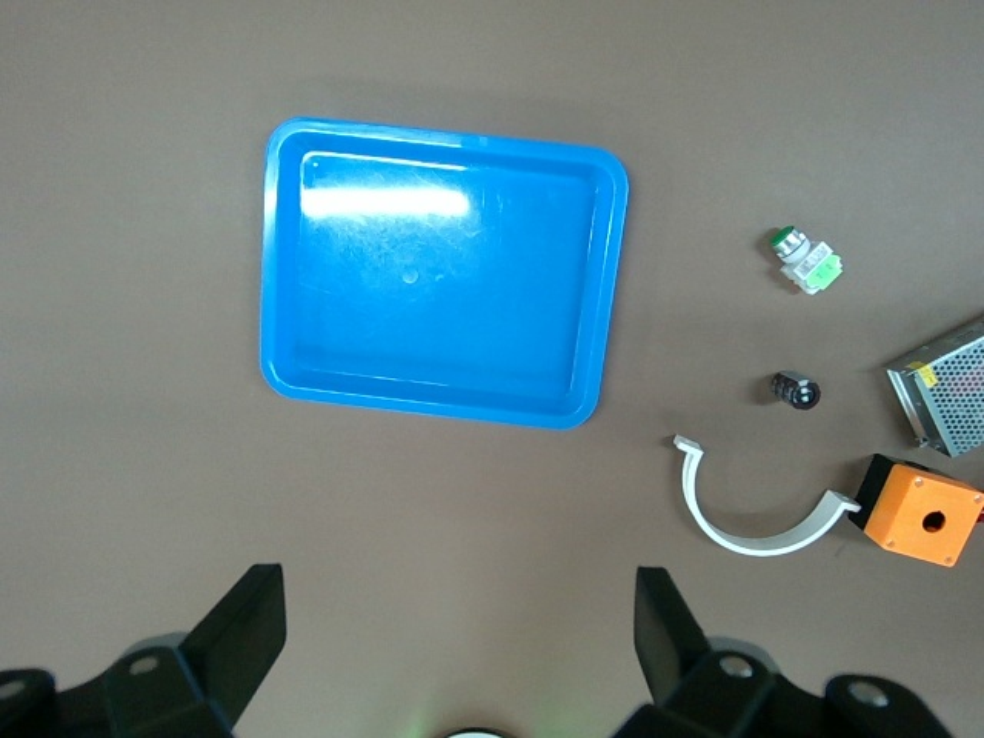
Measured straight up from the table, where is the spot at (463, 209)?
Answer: 0 millimeters
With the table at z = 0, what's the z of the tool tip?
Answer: 442 millimeters
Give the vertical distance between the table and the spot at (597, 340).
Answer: 23 millimeters
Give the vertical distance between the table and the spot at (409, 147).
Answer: 16 millimeters
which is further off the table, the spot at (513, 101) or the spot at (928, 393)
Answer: the spot at (928, 393)
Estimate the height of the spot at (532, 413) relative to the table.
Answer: 23 millimeters
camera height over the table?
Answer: 589 millimeters
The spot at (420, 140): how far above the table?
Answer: 26 millimeters
